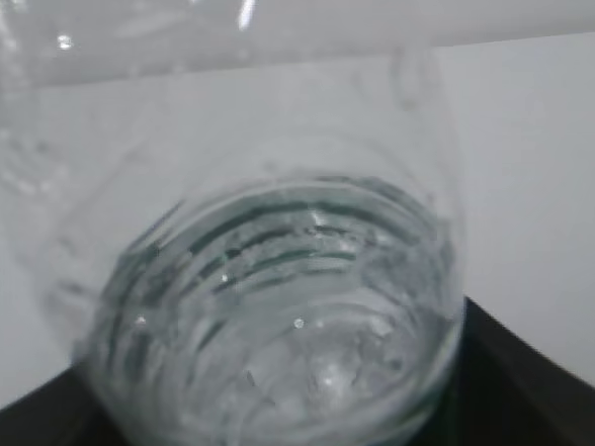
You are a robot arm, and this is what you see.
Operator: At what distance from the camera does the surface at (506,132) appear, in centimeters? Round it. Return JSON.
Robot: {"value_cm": 25}
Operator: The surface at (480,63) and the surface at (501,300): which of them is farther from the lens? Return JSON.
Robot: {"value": "surface at (480,63)"}
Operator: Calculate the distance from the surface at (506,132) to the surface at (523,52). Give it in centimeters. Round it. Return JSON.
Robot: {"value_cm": 10}
